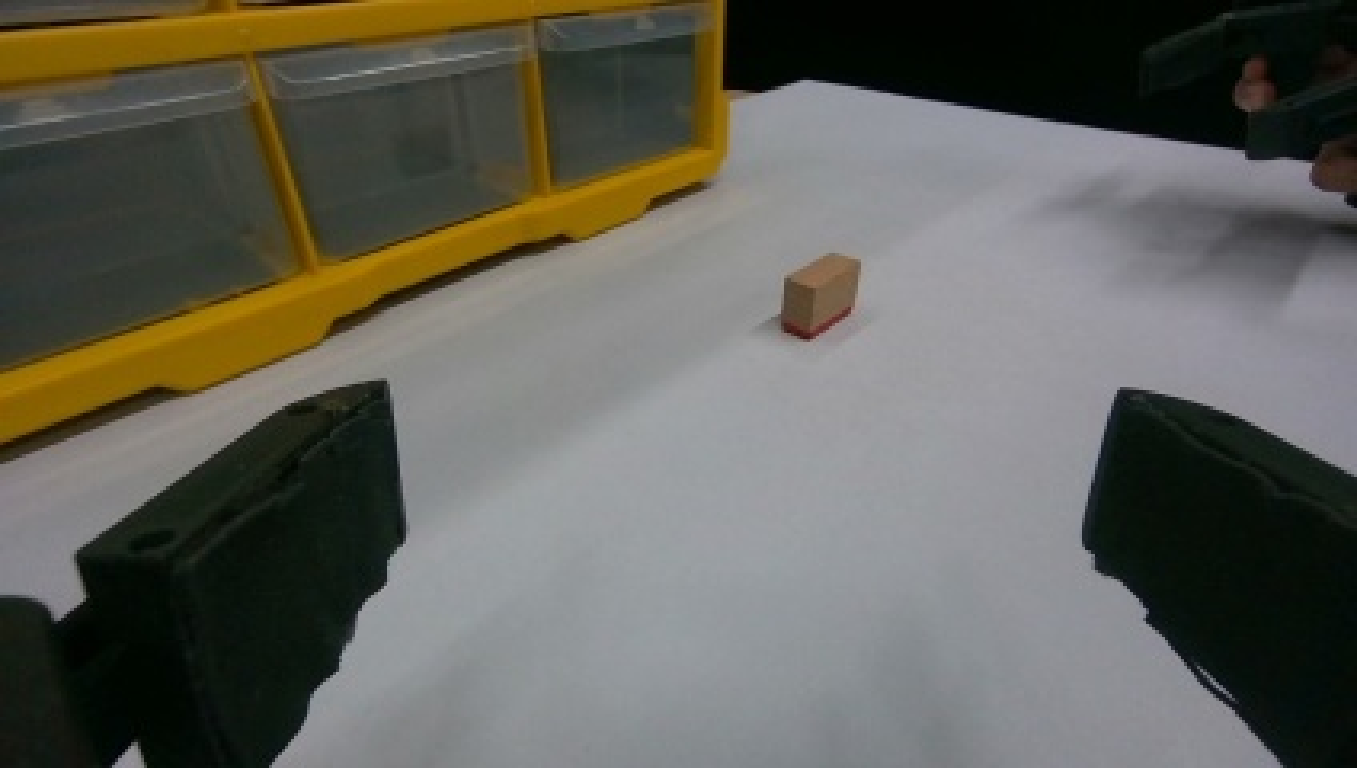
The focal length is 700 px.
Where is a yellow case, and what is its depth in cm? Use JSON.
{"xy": [200, 347], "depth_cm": 25.3}
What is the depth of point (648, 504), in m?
0.212
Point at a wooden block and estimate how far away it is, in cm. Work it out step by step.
Pixel: (817, 289)
Opposite edges: (815, 335), (824, 256)
Apparent size = √((824 − 815)² + (335 − 256)²) = 80 px
Real size ≈ 3.4 cm
Distance from the camera = focal length × real size / apparent size = 700 × 3.4 / 80 = 29.8 cm
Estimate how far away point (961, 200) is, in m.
0.429
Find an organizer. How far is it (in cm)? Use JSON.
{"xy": [276, 155], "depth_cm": 25.6}
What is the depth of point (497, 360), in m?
0.279
